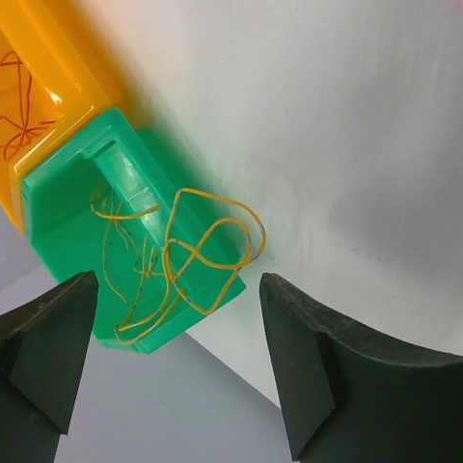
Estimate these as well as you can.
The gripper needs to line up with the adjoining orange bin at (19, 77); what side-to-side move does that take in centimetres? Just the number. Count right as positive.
-12.9
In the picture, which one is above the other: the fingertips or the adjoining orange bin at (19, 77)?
the adjoining orange bin at (19, 77)
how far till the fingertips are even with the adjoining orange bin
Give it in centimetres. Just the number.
20.1
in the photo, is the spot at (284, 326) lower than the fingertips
yes
